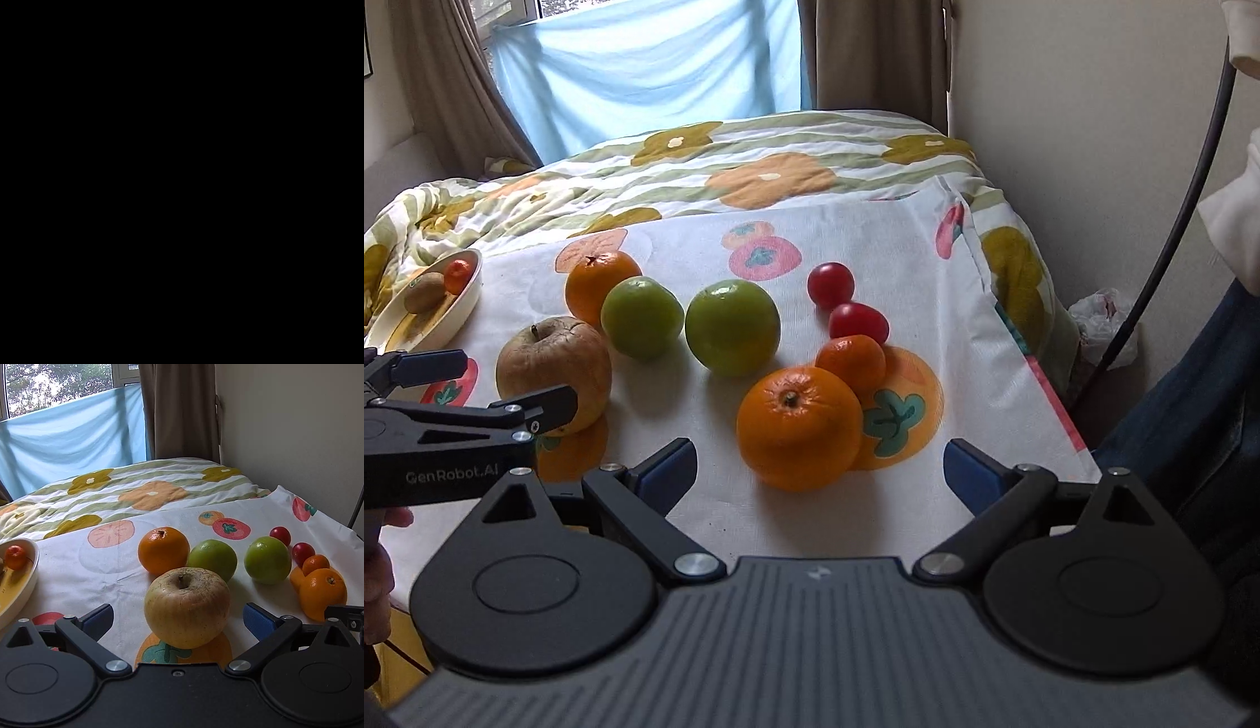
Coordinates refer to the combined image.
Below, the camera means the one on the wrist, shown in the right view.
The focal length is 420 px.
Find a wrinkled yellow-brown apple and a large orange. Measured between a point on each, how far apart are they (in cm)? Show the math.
Wrinkled yellow-brown apple: at (555, 367), depth ≈ 18.0 cm
Large orange: at (798, 426), depth ≈ 16.8 cm
Offset in the image plane ≈ 12.5 cm
Depth offset = 18.0 - 16.8 = 1.2 cm
Straight-line distance = √(offset in the image plane² + depth offset²) = √(12.5² + 1.2²) = 12.6 cm
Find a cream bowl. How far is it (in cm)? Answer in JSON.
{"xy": [462, 314], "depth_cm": 28.5}
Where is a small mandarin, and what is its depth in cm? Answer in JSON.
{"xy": [850, 362], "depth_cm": 20.8}
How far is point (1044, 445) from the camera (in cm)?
13.9
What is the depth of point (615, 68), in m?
1.204
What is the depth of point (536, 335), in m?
0.194
